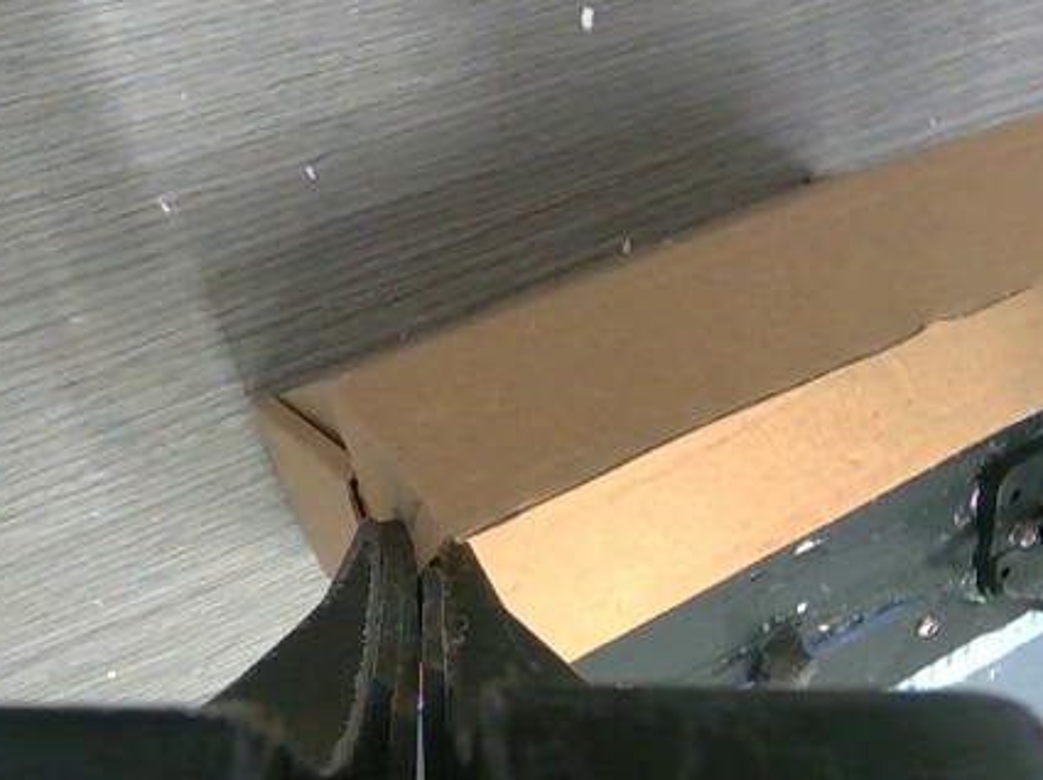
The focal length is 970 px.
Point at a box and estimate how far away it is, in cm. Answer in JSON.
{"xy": [636, 428], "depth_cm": 14.1}
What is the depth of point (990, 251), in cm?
16.6
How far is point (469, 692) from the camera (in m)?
0.08
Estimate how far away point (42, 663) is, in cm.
24.6
